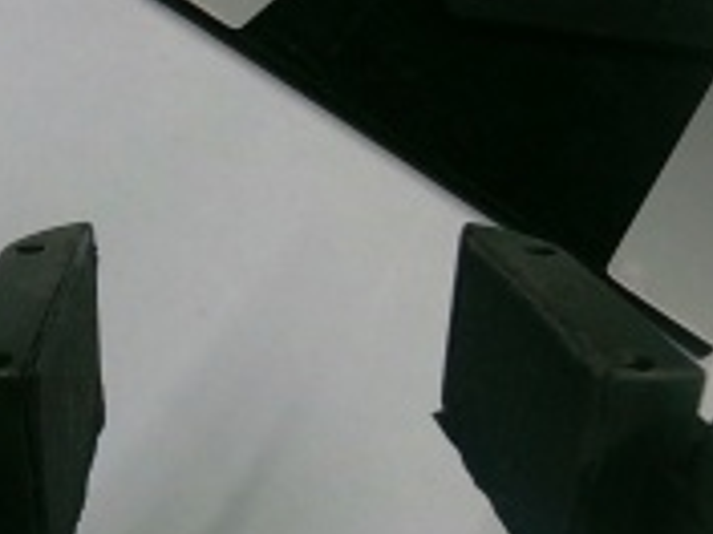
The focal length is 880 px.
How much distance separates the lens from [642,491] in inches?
3.28

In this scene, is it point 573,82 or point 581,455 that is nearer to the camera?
point 581,455

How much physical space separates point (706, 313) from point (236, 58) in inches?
4.96

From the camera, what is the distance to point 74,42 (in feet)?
0.674

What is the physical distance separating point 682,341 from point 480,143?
6.5 cm

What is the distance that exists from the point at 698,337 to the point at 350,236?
8.1cm

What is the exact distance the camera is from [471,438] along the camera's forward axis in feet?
0.347

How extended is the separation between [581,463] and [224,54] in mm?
162

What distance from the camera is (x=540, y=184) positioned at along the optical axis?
22.2 cm

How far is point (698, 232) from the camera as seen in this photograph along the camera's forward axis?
0.759ft

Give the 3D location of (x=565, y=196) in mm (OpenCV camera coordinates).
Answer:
(49, -16, 222)

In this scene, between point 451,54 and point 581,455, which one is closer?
point 581,455

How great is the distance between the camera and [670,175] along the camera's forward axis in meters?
0.241

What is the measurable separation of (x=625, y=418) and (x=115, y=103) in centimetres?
15.0

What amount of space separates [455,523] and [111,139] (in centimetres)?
10.9

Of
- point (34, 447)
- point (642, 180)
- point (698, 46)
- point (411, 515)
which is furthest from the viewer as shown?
point (698, 46)

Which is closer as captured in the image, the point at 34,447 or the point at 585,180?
the point at 34,447

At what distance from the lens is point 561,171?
0.227 m

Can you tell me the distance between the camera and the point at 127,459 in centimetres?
15.2

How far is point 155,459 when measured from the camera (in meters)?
0.154

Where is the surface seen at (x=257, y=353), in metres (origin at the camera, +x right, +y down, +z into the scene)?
(-0.020, 0.017, 0.173)

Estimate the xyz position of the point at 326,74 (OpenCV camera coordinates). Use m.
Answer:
(-0.008, -0.047, 0.220)

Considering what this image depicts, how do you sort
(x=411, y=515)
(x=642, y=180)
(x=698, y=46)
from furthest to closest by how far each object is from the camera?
(x=698, y=46) > (x=642, y=180) > (x=411, y=515)
